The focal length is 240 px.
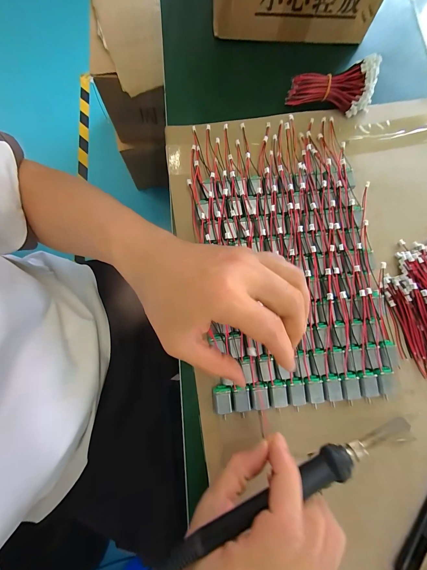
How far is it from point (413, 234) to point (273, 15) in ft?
1.141

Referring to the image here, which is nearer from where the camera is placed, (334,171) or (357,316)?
(357,316)

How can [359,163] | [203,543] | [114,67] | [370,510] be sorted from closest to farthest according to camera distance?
[203,543]
[370,510]
[359,163]
[114,67]

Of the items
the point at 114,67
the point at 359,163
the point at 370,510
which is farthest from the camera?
the point at 114,67

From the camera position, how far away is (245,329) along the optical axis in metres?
0.158

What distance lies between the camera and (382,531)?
237mm

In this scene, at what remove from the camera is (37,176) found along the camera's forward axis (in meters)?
0.266

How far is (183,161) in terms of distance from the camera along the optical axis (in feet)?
1.019

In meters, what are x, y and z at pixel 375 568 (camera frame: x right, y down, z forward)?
(0.159, 0.277, 0.234)

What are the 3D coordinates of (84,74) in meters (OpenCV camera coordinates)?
(-0.633, -1.028, 1.164)

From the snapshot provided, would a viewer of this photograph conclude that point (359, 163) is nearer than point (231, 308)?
No

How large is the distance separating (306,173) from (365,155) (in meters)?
0.097

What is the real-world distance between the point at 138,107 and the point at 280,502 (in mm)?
939

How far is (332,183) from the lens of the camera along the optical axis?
0.296 m

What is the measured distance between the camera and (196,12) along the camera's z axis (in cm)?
40.1

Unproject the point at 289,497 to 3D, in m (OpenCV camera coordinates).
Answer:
(0.047, 0.130, 0.146)

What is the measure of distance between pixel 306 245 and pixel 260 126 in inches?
7.07

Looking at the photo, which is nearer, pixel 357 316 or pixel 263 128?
pixel 357 316

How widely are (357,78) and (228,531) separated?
469mm

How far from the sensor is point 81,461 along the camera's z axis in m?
0.343

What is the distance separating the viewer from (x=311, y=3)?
0.308 metres

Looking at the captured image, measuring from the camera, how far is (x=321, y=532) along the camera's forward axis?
0.151 metres

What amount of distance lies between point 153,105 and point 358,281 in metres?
0.781
